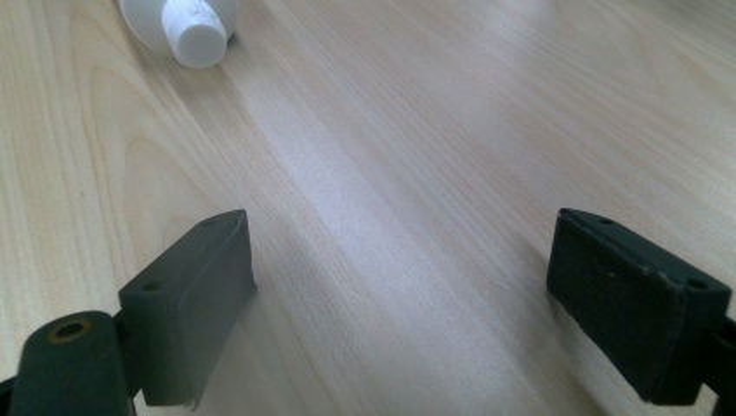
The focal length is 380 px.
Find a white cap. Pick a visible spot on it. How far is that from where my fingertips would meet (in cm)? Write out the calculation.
Where the fingertips would meet: at (397, 229), depth: about 11.2 cm
White cap: at (190, 21), depth: about 12.7 cm
Forward = object depth - fingertip depth = 12.7 - 11.2 = 1.5 cm
Right of the fingertips: about -6.9 cm
Down from the fingertips: about -7.0 cm
Straight-line distance = sqrt(forward^2 + right^2 + down^2) = sqrt(1.5^2 + (-6.9)^2 + (-7.0)^2) = 9.9 cm
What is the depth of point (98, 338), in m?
0.053
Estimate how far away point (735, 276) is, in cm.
10.9
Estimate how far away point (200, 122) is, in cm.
13.2
